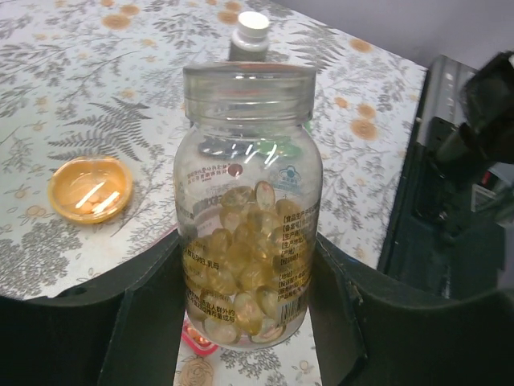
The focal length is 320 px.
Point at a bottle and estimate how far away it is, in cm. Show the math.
Pixel: (249, 39)
Endpoints: (231, 35), (267, 37)
Apparent size = √((267 − 231)² + (37 − 35)²) = 36 px
Real size ≈ 4.5 cm
Distance from the camera = focal length × real size / apparent size = 320 × 4.5 / 36 = 40.0 cm
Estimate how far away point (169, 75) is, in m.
0.43
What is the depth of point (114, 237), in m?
0.30
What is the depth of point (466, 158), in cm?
36.9
